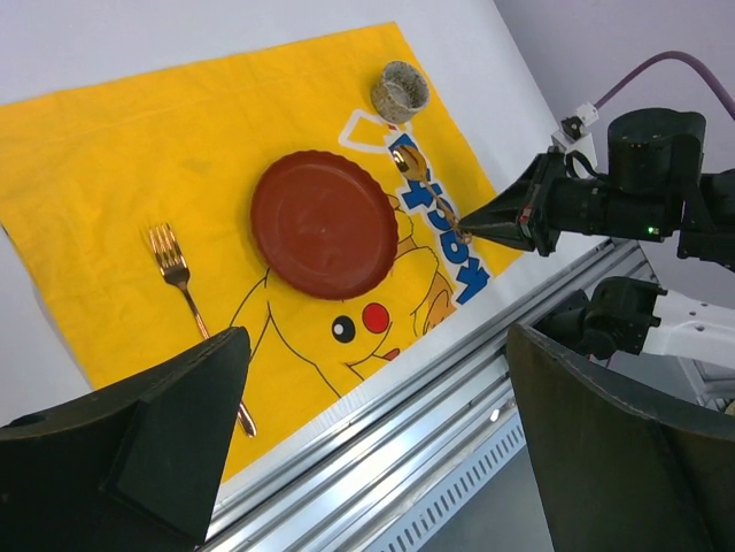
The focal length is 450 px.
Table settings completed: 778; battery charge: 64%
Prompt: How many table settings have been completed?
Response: 778 table settings have been completed.

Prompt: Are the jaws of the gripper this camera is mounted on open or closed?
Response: The gripper is open.

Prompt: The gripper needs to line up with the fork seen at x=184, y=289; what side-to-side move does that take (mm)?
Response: left 181 mm

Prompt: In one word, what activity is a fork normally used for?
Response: Eating

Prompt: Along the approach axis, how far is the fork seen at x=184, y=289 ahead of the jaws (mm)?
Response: 179 mm

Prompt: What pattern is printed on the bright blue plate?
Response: The plate is plain reddish-brown, not blue.

